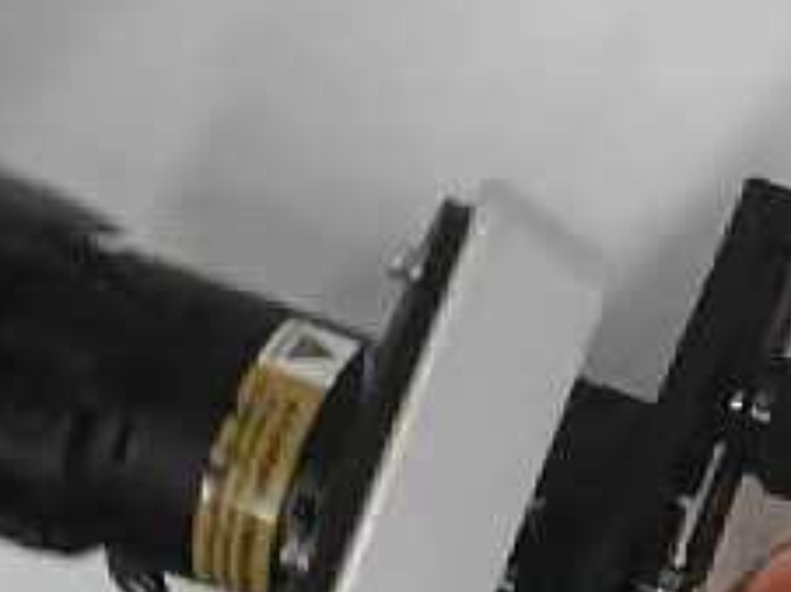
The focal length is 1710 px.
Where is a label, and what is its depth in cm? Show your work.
Location: (302, 362)
Edges: (219, 583), (312, 323)
Apparent size = sqrt((312 - 219)**2 + (583 - 323)**2) = 276 px
Physical size ~ 5.1 cm
Depth = focal length * physical size / apparent size = 1710 * 5.1 / 276 = 31.6 cm
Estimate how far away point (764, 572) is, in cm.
22.5
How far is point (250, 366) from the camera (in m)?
0.313
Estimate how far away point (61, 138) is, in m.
0.457
